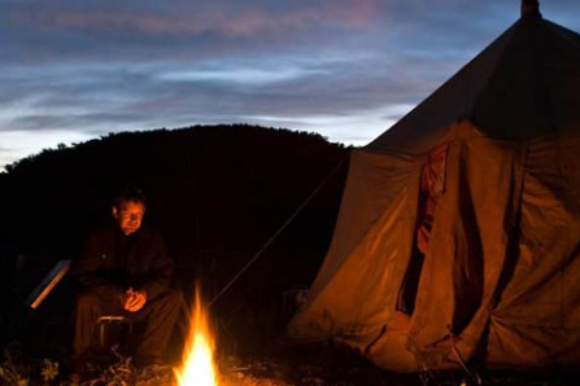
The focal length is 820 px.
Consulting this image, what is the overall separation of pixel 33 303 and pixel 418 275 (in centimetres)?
314

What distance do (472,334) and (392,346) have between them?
2.55ft

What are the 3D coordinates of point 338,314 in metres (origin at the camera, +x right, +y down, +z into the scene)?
(0.42, 1.05, 7.06)

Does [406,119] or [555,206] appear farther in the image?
[406,119]

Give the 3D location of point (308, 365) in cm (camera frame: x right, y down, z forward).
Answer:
(14, 132, 619)

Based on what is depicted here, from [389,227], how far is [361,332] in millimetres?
909

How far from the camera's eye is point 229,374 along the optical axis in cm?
581

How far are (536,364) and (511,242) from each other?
0.87 m

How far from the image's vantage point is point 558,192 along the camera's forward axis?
5668 mm

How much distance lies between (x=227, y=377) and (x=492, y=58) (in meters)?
3.29

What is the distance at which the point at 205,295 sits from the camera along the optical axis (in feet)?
32.3

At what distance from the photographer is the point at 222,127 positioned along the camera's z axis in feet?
81.2

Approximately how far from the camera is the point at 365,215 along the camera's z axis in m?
6.96

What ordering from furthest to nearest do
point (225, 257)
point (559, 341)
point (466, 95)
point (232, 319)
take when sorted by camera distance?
1. point (225, 257)
2. point (232, 319)
3. point (466, 95)
4. point (559, 341)

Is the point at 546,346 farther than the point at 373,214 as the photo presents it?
No

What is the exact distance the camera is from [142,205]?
635 centimetres

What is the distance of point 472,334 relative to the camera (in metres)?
5.82

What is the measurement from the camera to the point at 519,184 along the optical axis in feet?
19.1

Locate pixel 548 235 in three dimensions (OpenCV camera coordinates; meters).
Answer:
(1.79, 0.29, 5.66)

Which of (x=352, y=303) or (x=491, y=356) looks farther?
(x=352, y=303)

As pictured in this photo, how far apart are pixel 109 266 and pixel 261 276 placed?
5.29 metres

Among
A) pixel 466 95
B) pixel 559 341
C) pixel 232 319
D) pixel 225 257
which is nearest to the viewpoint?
pixel 559 341

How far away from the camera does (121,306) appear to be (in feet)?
20.3
